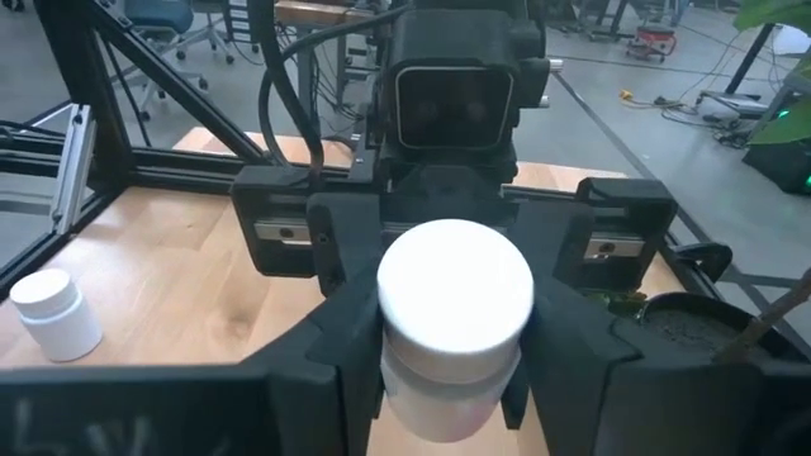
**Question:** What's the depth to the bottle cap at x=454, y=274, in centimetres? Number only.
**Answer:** 9.3

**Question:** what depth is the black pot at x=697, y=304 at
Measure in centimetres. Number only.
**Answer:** 33.5

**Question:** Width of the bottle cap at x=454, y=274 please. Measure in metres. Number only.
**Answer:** 0.033

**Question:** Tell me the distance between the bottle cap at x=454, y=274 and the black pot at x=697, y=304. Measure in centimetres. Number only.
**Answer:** 33.8

